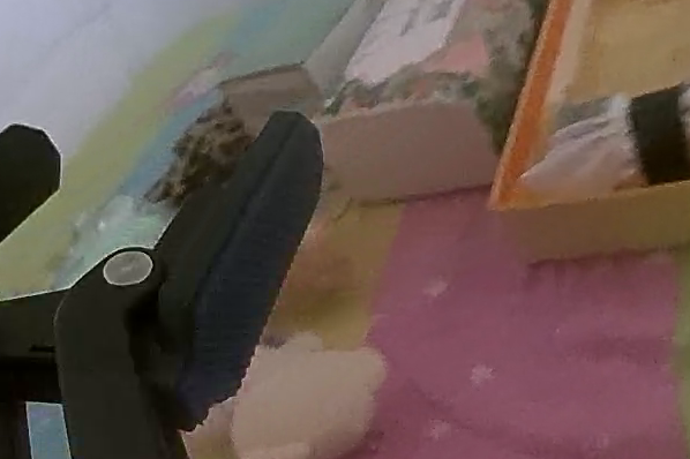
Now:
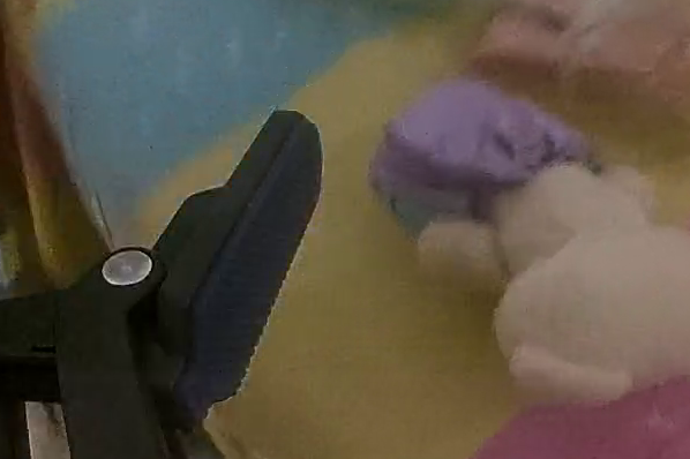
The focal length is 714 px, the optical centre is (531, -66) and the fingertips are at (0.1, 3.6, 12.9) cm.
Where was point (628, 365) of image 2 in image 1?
[305, 438]
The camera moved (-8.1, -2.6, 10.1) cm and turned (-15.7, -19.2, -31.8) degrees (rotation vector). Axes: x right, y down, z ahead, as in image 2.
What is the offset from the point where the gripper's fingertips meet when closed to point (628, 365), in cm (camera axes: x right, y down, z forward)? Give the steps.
Same point in image 1: (305, 438)
Lens distortion: too large to triangulate
Depth ~ 12.3 cm
Right of the camera ~ 1.9 cm
Down from the camera ~ 8.6 cm
From the fingertips = (right, down, depth) - fingertips = (1.9, 8.6, 12.3) - (0.1, 3.6, 12.9) = (1.8, 5.0, -0.6) cm
Would the fingertips close on that exact spot? no
